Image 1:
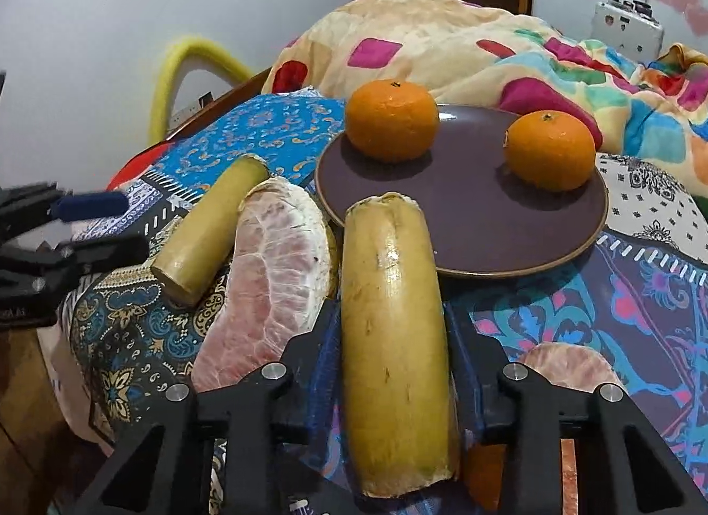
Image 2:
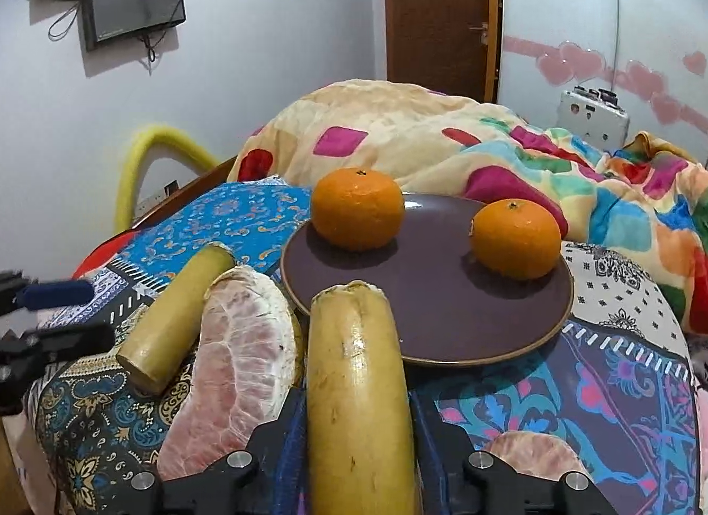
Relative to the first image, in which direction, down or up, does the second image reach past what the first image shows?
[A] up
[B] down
[A]
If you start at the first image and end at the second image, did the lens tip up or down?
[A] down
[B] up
[B]
